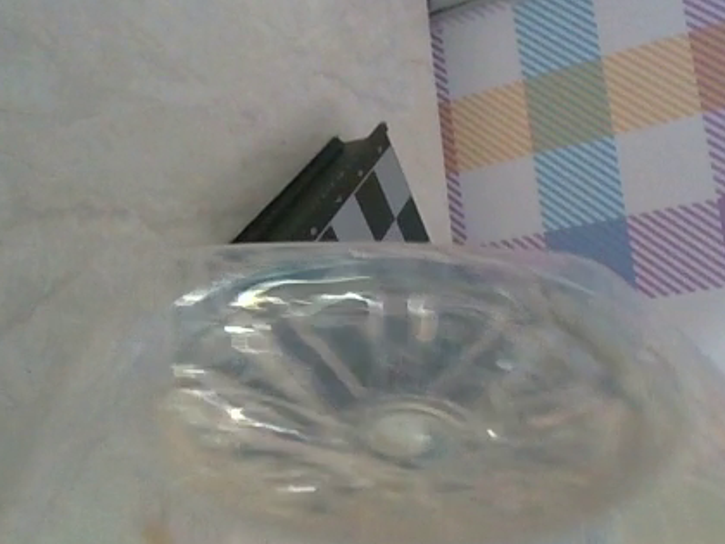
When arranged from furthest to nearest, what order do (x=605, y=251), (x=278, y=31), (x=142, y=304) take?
(x=605, y=251)
(x=278, y=31)
(x=142, y=304)

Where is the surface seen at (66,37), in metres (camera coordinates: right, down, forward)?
(-0.131, -0.104, 0.316)

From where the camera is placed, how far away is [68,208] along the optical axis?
30.0 centimetres

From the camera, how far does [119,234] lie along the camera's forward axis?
1.055 ft

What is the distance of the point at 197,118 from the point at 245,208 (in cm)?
5.6

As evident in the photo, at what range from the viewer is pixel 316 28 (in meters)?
0.517

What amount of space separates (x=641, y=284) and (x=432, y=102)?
283 mm

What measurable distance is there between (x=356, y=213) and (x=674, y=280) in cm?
38.4

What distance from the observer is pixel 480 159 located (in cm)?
77.0

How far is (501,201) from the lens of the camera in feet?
2.468

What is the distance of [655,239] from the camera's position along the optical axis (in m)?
0.665

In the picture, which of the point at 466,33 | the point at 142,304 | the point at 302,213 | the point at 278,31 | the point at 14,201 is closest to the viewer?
the point at 14,201

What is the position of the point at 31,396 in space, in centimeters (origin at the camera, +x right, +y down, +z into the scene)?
(-12.7, 4.8, 27.0)

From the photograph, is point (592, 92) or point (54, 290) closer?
point (54, 290)

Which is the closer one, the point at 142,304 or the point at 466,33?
the point at 142,304

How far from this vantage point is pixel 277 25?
46.9cm

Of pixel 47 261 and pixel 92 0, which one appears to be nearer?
pixel 47 261

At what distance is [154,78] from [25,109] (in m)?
0.082

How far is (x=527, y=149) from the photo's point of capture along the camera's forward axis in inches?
29.29

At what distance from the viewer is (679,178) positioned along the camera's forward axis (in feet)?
2.165

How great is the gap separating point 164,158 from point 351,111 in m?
0.219

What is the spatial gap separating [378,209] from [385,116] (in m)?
0.162

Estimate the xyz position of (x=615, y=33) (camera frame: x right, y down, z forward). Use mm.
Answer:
(270, -254, 709)
